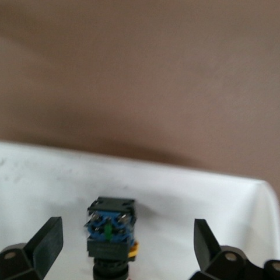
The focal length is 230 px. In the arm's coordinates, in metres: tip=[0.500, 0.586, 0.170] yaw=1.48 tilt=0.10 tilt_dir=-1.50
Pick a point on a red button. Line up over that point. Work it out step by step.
Red button: at (111, 227)
Spot straight below the gripper: (134, 208)
Offset right in the image ~ -0.017 m
Offset up in the image ~ -0.012 m
Image right, in the arm's axes = (cos(yaw), sin(yaw)) = (cos(1.48), sin(1.48)) = (0.091, 0.996)
Image up, in the arm's axes = (-sin(yaw), cos(yaw)) = (-0.996, 0.091)
Move = offset right * image right + offset up * image up = -0.017 * (0.091, 0.996) + (-0.012) * (-0.996, 0.091) = (0.010, -0.018) m
Goal = tip + move = (0.500, 0.586) + (0.010, -0.018) = (0.510, 0.568) m
Distance to move = sqrt(0.010**2 + (-0.018)**2) = 0.021 m
Lined up to begin with (within 0.02 m)? 0.021 >= 0.02, so no
